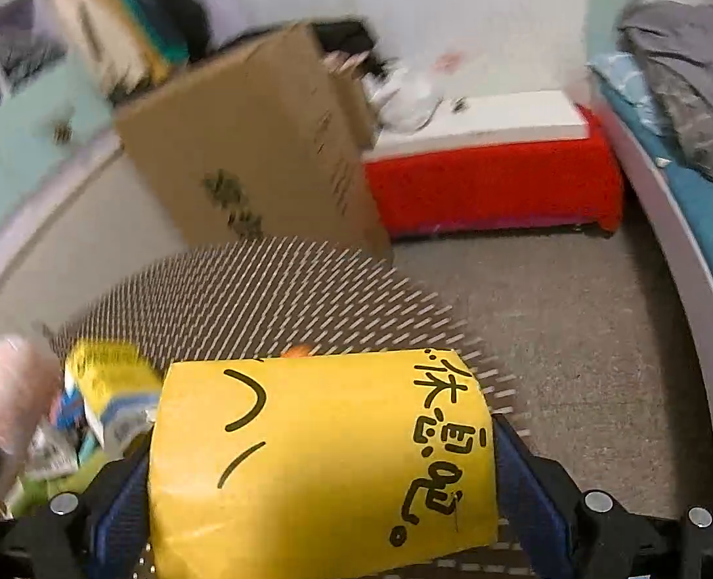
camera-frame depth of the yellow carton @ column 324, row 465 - 8.9 cm
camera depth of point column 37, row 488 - 20.6 cm
